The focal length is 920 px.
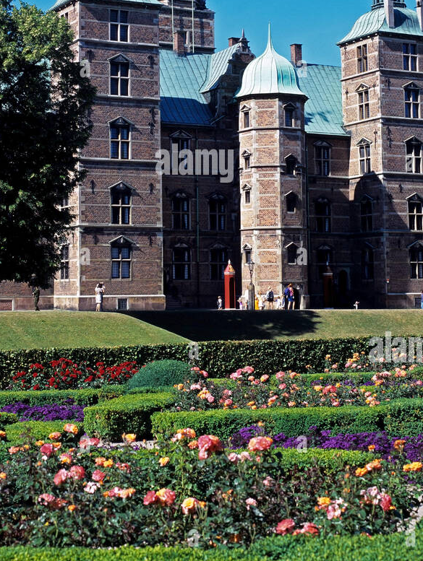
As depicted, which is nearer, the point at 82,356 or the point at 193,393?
the point at 193,393

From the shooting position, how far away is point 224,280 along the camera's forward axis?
181ft

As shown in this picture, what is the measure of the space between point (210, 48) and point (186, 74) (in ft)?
35.5

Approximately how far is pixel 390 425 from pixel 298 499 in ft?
18.5

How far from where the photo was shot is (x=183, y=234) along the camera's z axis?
55.8 metres

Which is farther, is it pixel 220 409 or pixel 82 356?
pixel 82 356

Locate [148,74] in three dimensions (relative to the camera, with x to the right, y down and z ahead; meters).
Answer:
(-3.38, -11.05, 48.55)

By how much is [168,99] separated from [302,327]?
2753 centimetres

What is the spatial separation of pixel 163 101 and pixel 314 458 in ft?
159

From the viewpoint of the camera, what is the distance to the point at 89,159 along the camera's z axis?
4717 cm

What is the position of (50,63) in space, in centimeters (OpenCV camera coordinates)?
(-621, -840, 3487)

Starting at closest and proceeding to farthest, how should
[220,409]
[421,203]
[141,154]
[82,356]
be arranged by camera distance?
[220,409] < [82,356] < [141,154] < [421,203]

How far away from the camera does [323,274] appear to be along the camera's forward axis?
58.2m

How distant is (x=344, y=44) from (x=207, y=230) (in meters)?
16.1

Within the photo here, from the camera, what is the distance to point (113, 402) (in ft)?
54.8

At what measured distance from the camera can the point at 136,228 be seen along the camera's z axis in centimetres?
4826

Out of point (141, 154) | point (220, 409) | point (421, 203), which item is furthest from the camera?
point (421, 203)

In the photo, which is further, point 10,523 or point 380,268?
point 380,268

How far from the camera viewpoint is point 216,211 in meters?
56.9

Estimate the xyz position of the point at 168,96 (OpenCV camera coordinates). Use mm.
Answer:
(-2787, -11840, 58280)

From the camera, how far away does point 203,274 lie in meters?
56.1

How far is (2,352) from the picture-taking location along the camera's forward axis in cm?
2301

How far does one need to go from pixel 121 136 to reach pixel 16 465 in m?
38.5
